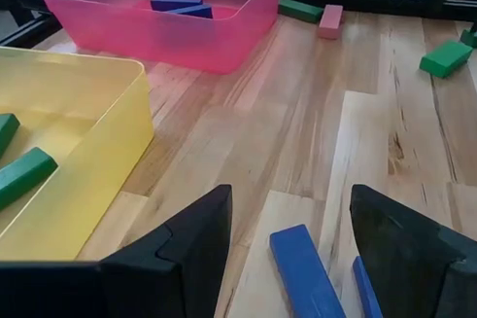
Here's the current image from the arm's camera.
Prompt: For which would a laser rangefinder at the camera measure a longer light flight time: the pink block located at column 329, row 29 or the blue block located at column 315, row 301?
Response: the pink block

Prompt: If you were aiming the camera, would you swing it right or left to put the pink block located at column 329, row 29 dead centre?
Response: right

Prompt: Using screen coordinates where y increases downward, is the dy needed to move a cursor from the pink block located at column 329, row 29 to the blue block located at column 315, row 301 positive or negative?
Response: positive

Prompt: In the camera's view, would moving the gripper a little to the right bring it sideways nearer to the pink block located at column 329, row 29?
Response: yes

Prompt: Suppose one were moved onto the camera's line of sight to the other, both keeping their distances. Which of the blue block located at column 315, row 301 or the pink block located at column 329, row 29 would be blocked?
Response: the pink block

